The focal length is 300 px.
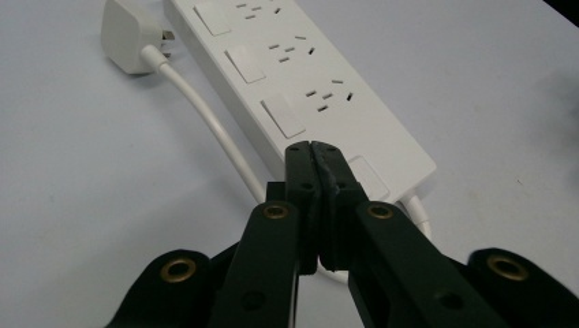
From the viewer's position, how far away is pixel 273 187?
8.9cm

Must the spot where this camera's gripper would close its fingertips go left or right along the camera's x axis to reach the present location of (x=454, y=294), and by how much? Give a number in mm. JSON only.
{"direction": "right", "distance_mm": 19}

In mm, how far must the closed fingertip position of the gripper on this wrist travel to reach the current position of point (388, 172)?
75

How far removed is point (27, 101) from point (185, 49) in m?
0.10

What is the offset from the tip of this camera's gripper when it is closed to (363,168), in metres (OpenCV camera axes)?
(0.032, 0.001, 0.055)

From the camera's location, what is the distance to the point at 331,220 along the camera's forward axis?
0.08m

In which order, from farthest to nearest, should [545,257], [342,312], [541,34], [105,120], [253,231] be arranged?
[541,34] > [545,257] > [105,120] > [342,312] > [253,231]

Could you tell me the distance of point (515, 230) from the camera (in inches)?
8.08

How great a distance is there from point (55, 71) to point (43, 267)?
12.2 cm

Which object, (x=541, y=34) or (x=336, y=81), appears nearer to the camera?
(x=336, y=81)

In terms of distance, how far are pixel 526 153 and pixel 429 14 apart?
0.542 ft

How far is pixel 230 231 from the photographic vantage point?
165 mm

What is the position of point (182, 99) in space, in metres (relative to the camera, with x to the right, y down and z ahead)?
(-0.072, -0.044, 0.198)

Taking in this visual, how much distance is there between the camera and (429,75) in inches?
10.17

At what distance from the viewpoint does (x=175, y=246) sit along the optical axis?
0.511 ft

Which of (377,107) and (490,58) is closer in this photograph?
(377,107)

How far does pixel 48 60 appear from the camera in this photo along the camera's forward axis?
7.47 inches

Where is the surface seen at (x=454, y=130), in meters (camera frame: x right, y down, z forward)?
(0.131, -0.027, 0.235)

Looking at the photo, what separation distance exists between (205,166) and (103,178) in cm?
5.6

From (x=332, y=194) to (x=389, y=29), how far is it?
248mm

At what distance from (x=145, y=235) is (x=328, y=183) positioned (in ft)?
0.38

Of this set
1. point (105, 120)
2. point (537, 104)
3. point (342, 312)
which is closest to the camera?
point (342, 312)

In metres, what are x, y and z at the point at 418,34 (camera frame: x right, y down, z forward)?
(0.123, -0.124, 0.282)

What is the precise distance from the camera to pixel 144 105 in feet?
0.62

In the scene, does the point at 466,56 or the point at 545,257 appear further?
the point at 466,56

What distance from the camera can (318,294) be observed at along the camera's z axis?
0.524 feet

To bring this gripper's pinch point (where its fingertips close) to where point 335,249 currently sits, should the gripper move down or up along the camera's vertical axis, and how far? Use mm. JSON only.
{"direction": "down", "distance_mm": 22}
